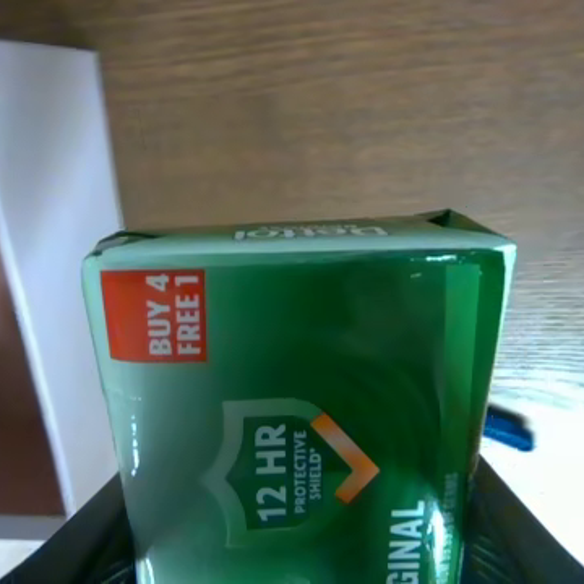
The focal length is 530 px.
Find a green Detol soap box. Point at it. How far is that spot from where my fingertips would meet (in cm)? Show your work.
Where the fingertips would meet: pixel (278, 483), depth ≈ 9.5 cm
Green Detol soap box: pixel (296, 338), depth ≈ 6.5 cm
Ahead = object depth − fingertip depth = 6.5 − 9.5 = -3.0 cm
Right of the fingertips ≈ 0.2 cm
Down from the fingertips ≈ -2.9 cm
Distance = √(ahead² + right² + down²) = √((-3.0)² + 0.2² + (-2.9)²) = 4.2 cm
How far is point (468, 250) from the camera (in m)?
0.063
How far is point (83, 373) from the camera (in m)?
0.208
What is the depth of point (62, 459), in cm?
19.6
